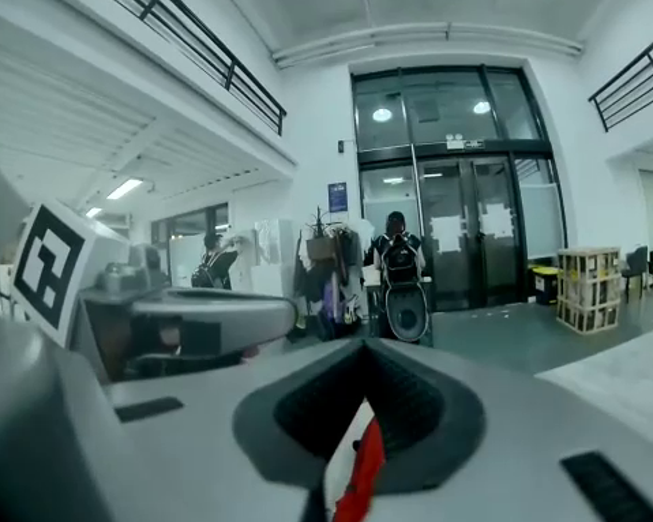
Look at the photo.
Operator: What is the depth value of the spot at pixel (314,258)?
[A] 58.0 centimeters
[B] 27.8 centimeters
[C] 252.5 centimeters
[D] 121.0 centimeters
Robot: C
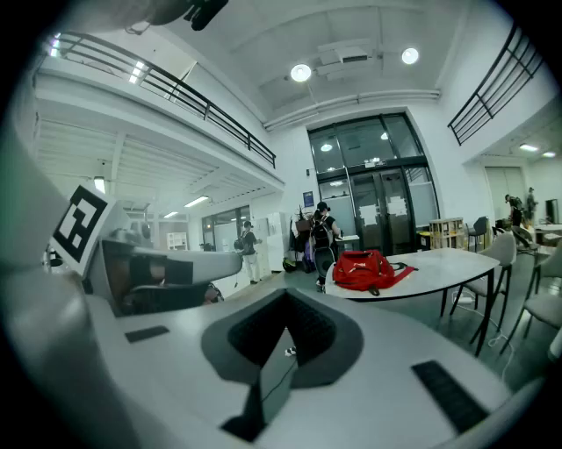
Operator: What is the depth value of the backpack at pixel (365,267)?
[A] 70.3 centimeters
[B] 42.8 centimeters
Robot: A
